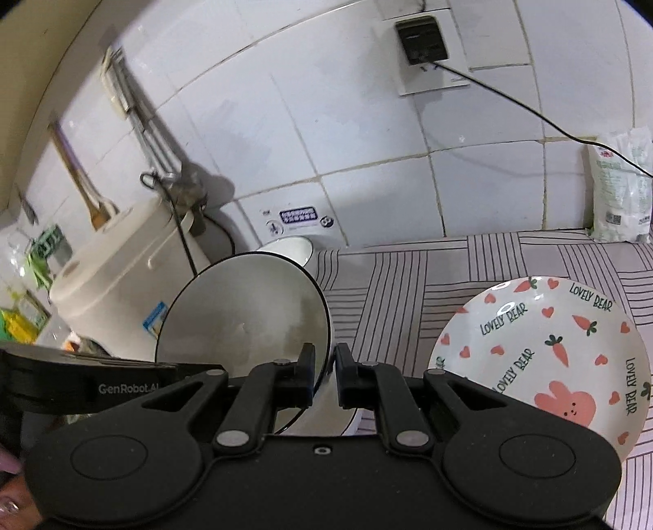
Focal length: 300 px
Question: Give me the depth of pixel (395, 80). In cm, please.
Answer: 27.2 centimetres

Question: Identify the one closer to the camera: the wall socket at pixel (445, 76) or the carrot-patterned plate at pixel (543, 351).
Answer: The carrot-patterned plate

Question: How do pixel (333, 267) and pixel (405, 339) compare, which is closer to the camera?
Answer: Pixel (405, 339)

Question: what depth is pixel (187, 325) at
In cm, please.
Answer: 17.9 centimetres

Question: Does pixel (367, 26) fall at a range of less than 10 centimetres from the camera?
Answer: No

Question: Has pixel (340, 40) got more than 20 centimetres of space between it and the camera?
Answer: Yes

Question: depth from camera for pixel (303, 220)
In cm, please.
Answer: 45.8 centimetres

Question: I need the actual distance from pixel (367, 26) to the carrot-patterned plate at pixel (543, 351), not the on-screen one. In cm, please.
Answer: 36.3 centimetres

